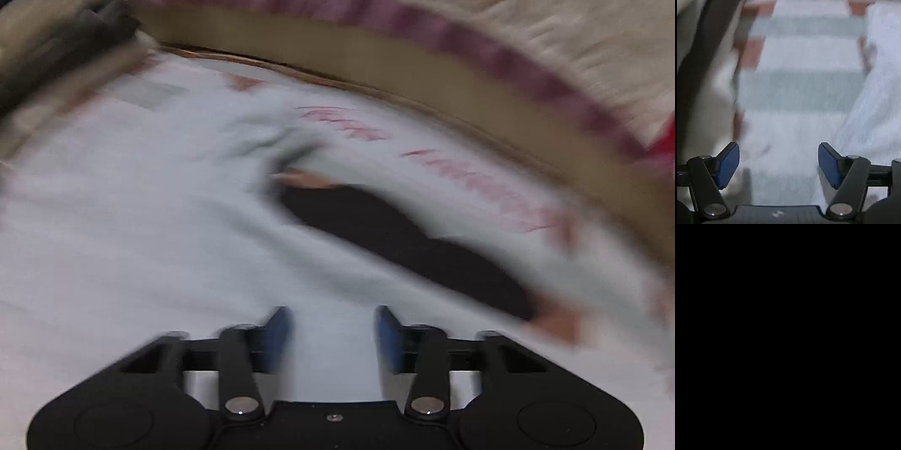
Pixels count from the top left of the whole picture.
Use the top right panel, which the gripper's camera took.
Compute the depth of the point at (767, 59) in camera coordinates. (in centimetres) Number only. 27.6
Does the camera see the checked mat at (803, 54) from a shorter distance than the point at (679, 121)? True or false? False.
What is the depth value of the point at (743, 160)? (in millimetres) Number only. 196
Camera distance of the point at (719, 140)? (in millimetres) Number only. 186
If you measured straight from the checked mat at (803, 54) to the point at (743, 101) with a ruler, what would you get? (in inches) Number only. 4.1
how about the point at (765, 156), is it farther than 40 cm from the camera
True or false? False.
